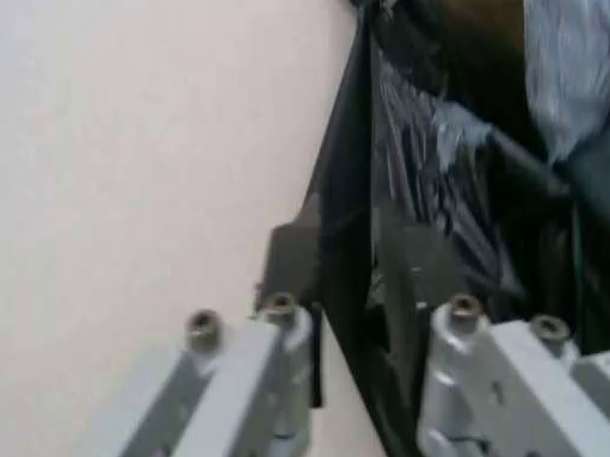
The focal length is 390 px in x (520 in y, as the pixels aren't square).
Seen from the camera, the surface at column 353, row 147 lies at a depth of 33 centimeters.
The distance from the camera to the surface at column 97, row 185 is 32 centimeters.
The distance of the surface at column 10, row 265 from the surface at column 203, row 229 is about 15 centimeters.
